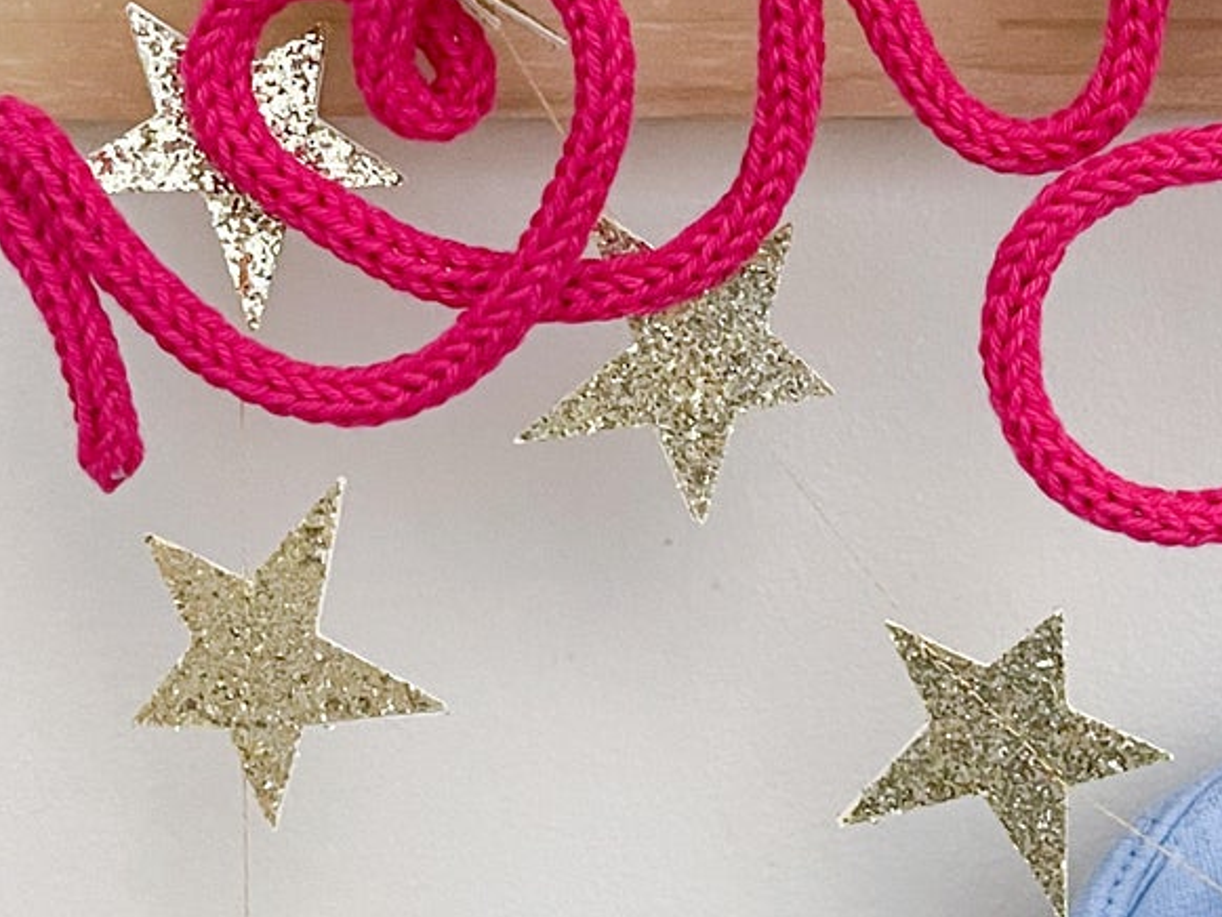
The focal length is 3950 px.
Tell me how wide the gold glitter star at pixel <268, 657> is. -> ~4.0 centimetres
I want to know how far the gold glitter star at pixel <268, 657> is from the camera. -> ~54.3 centimetres
